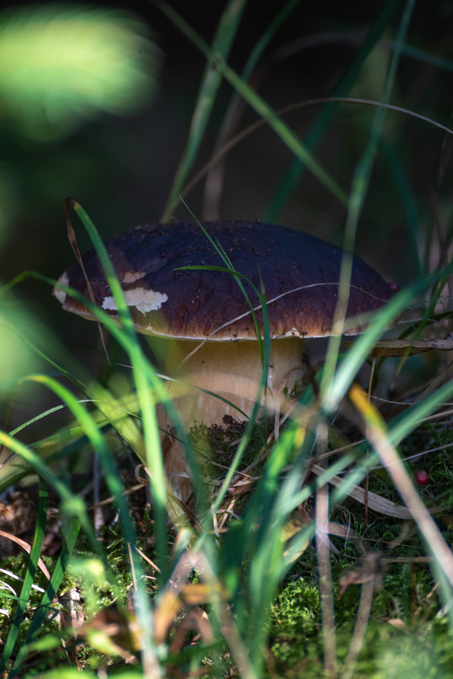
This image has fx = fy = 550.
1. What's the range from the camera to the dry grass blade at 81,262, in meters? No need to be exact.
0.19 m
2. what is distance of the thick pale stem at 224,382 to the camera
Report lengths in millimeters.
233 mm
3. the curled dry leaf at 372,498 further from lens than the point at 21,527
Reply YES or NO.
NO
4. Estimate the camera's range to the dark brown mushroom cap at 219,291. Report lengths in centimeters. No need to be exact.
20 cm
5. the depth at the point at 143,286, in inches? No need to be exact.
8 in
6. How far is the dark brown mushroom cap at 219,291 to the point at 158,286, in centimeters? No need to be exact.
2 cm
